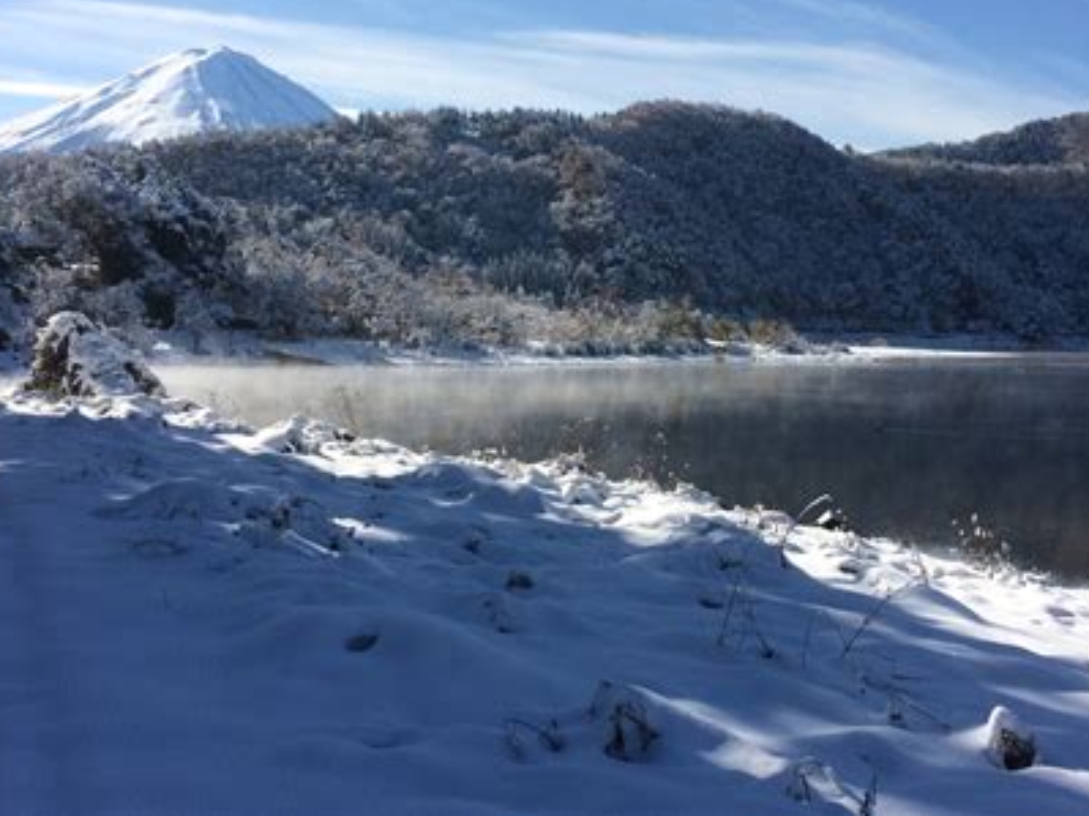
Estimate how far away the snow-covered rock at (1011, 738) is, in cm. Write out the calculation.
Endpoints: (1006, 706), (1006, 770)
Actual span ≈ 20.5 cm
Span in the image = 770 − 706 = 64 px
Focal length ≈ 1090 px
Distance = focal length × actual span / span in the image = 1090 × 20.5 / 64 = 349.1 cm
